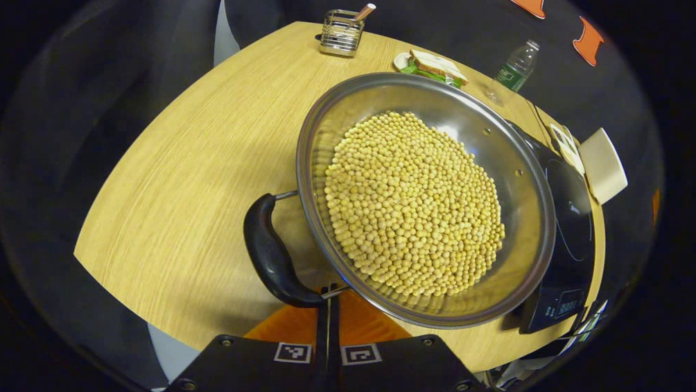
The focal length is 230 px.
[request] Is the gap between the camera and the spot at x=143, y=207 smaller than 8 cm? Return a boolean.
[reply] False
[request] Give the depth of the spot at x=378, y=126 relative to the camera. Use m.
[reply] 0.212
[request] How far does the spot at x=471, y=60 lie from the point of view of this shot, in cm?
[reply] 49.1
